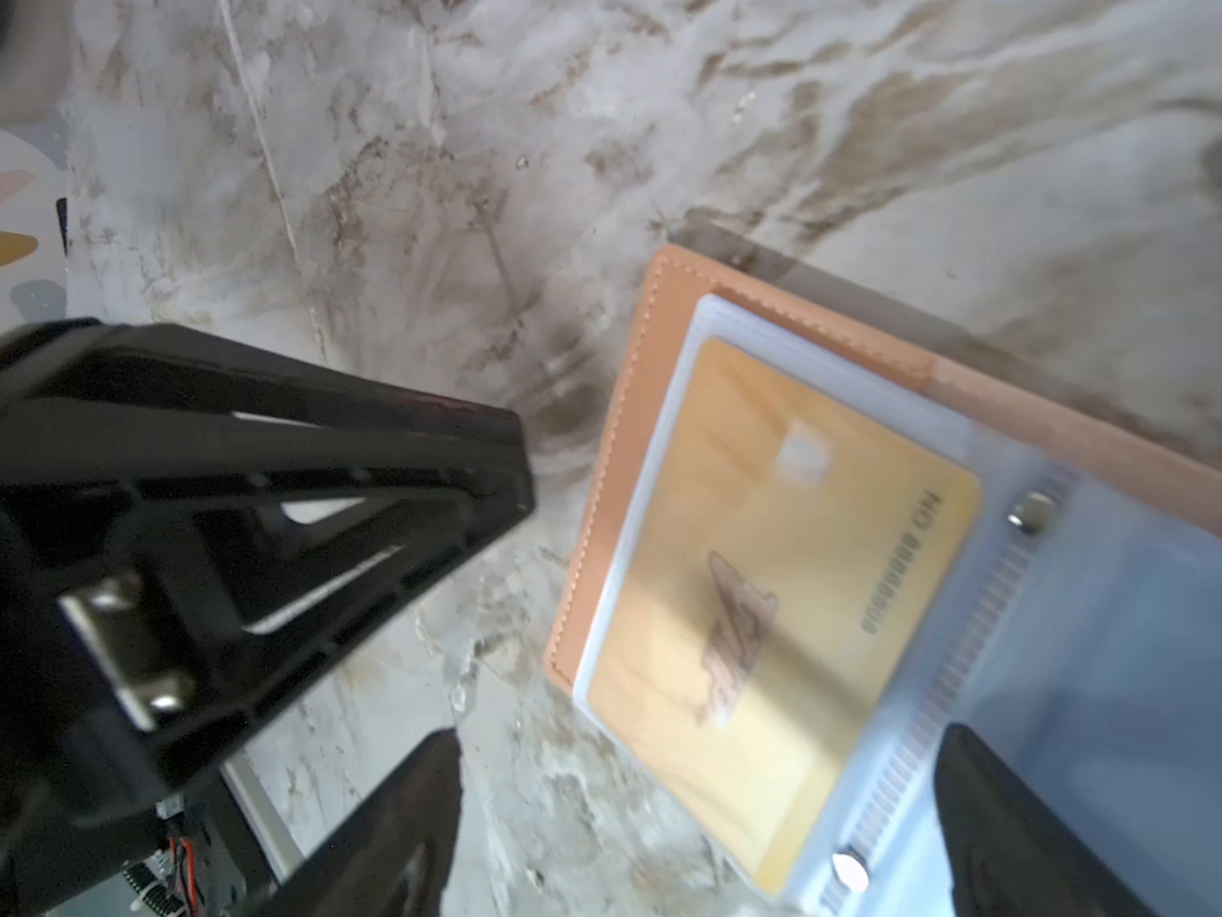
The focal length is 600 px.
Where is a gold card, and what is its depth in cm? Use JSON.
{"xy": [808, 518], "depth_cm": 10.5}
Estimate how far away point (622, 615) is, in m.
0.131
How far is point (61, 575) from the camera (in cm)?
8.8
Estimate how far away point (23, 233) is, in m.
0.417
